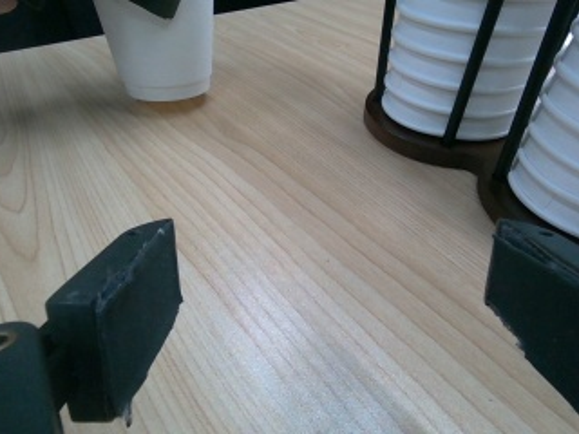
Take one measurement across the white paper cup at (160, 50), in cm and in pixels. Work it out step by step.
True span ≈ 6.5 cm
Endpoints: (111, 50), (212, 50)
Span in the image = 212 − 111 = 101 px
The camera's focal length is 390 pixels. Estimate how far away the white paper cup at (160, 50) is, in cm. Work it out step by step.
Depth = focal length × true span / span in the image = 390 × 6.5 / 101 = 25.1 cm
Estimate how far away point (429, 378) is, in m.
0.136
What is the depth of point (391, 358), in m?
0.141
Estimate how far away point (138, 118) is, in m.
0.273
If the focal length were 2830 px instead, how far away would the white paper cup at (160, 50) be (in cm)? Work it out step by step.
Depth = focal length × true span / span in the image = 2830 × 6.5 / 101 = 182.1 cm
